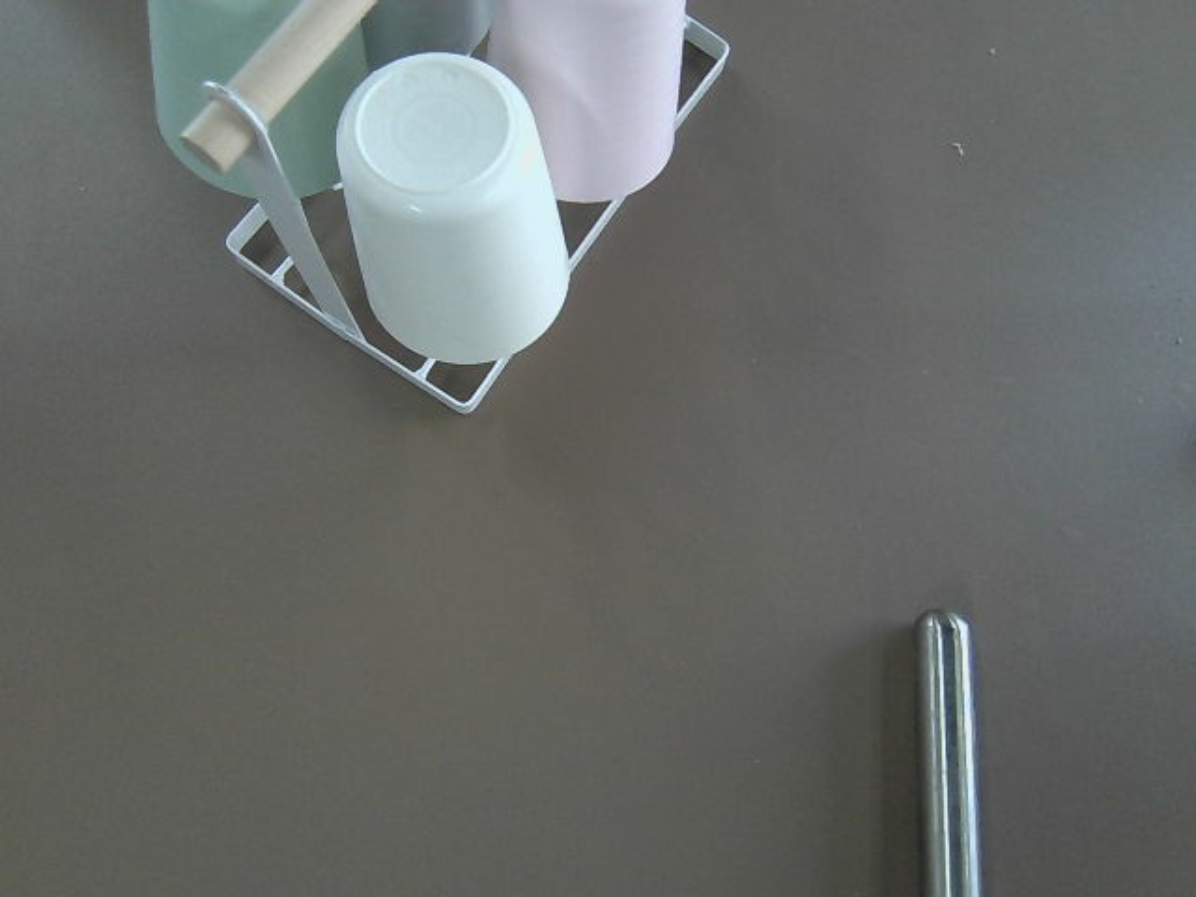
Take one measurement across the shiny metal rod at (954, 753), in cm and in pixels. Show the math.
True span ≈ 2.2 cm
Edge pixels: (921, 755), (976, 753)
Apparent span = sqrt((976 - 921)^2 + (755 - 753)^2) = 55 px
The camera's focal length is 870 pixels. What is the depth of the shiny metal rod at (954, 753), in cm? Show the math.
Distance = focal length * true span / apparent span = 870 * 2.2 / 55 = 34.8 cm
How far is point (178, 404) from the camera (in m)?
0.384
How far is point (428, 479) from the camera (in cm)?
38.8
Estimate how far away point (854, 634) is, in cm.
39.3
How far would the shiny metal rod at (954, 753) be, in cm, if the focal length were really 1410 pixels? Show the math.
Distance = focal length * true span / apparent span = 1410 * 2.2 / 55 = 56.4 cm
